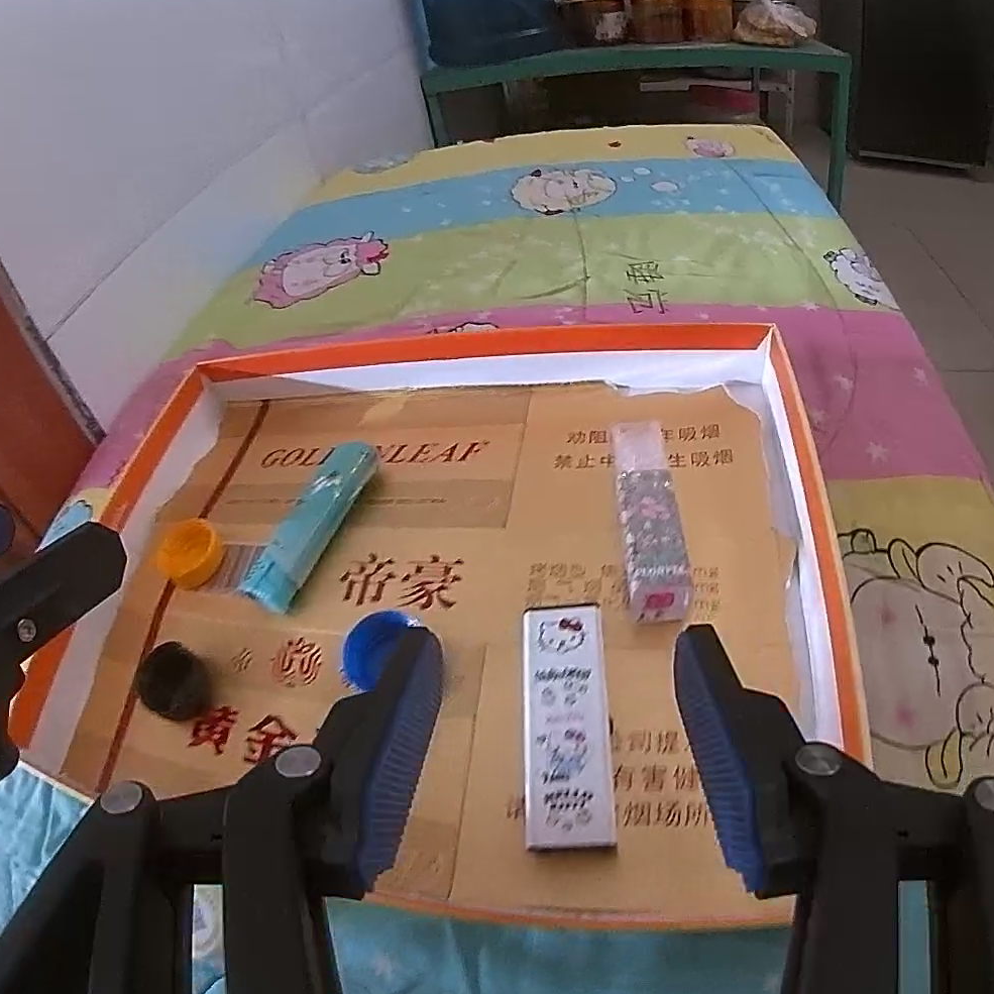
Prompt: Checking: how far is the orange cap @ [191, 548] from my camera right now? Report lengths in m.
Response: 0.232 metres.

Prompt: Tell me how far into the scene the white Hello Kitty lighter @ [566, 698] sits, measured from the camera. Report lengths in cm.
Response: 17.6 centimetres.

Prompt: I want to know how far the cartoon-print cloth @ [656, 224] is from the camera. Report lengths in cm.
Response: 40.6 centimetres.

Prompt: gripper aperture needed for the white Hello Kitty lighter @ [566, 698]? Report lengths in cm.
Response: 2.5 centimetres.

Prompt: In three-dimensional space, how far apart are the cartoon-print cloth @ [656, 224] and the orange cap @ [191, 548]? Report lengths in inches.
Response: 13.9 inches.

